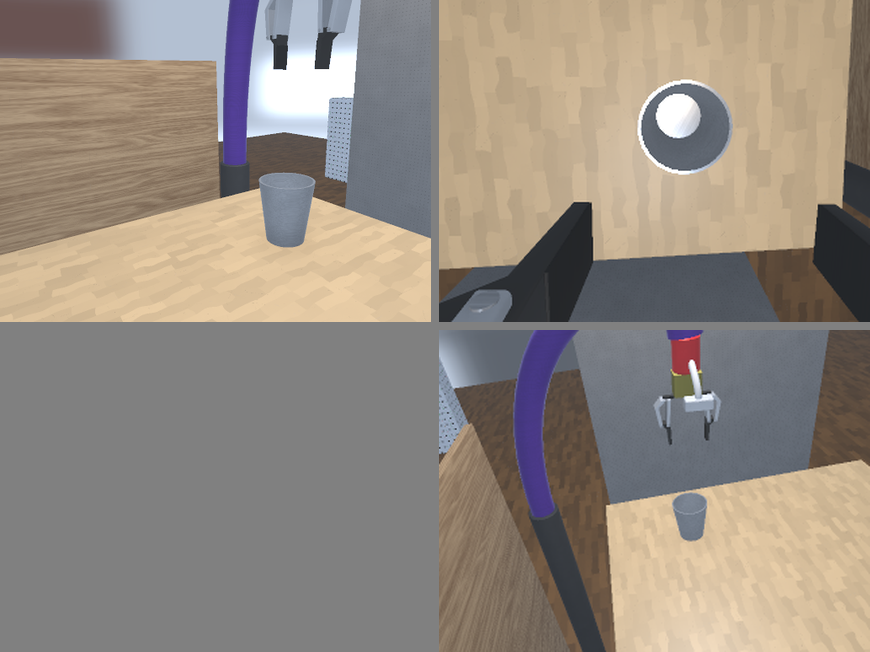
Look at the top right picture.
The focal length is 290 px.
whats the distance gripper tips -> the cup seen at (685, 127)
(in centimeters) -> 27.1 cm
